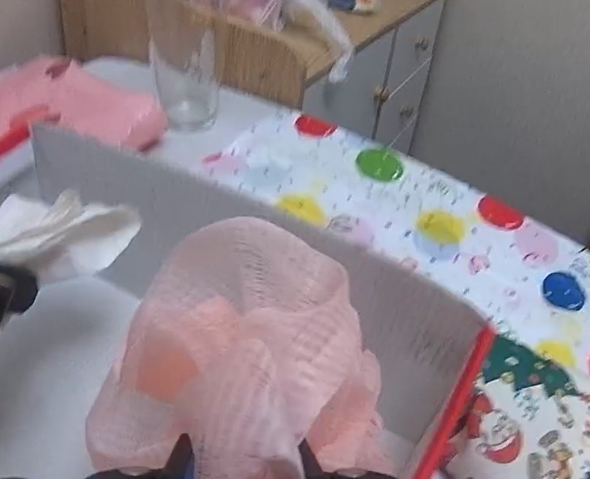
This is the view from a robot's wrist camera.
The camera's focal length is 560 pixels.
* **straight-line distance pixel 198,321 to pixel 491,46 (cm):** 98.5
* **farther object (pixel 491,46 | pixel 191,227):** pixel 491,46
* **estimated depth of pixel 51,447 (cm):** 25.9
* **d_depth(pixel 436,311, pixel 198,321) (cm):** 7.9
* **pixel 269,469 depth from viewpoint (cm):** 12.0
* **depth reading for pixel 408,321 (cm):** 24.4
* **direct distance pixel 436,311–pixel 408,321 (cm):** 1.6
